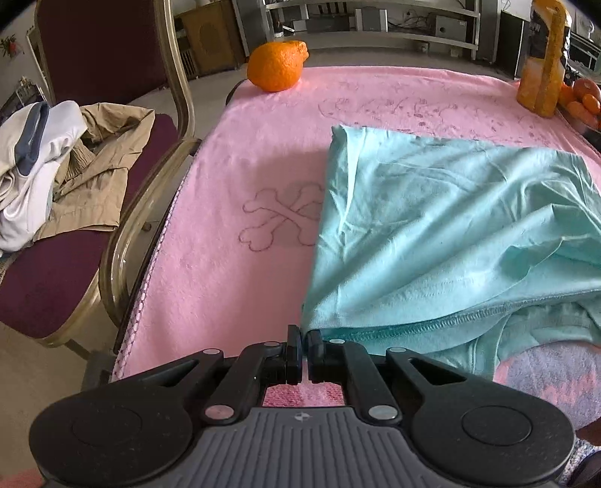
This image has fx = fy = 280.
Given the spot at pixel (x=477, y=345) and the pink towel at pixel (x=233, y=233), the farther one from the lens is the pink towel at pixel (x=233, y=233).
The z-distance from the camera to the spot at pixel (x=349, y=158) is 237mm.
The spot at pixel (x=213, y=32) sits 1464mm from the camera.
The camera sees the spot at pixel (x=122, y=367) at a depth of 178mm.
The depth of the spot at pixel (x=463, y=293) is 154mm.
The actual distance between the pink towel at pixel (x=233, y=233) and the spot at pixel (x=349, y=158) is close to 124mm.
